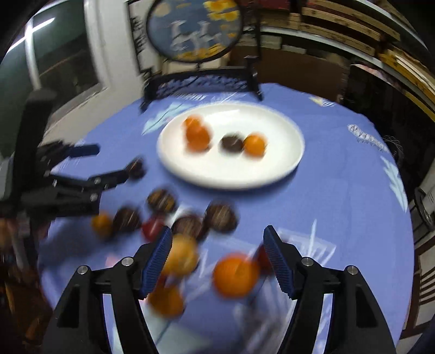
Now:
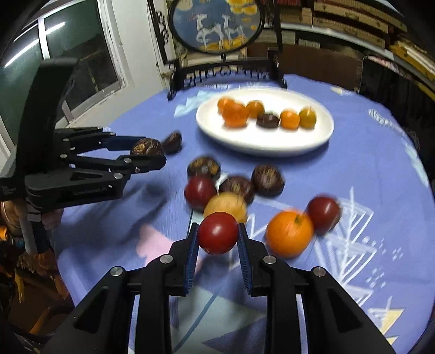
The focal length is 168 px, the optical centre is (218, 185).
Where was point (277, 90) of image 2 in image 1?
[248, 105]
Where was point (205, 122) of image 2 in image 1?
[167, 146]
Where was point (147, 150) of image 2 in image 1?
moved
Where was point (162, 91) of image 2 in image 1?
[137, 100]
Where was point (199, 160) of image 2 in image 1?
[157, 193]
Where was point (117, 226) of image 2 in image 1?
[88, 253]
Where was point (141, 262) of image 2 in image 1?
hidden
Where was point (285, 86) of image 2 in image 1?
[261, 98]
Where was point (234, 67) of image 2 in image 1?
[210, 76]
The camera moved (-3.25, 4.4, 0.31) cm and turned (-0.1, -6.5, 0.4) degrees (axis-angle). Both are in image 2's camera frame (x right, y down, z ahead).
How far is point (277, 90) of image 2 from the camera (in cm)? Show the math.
Match in image 1: (248, 105)
Lens distortion: too large to triangulate
Depth by eye ≈ 33.9 cm
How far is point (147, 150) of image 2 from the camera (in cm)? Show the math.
Match in image 1: it moved, so can't triangulate
Depth by eye ≈ 16.6 cm
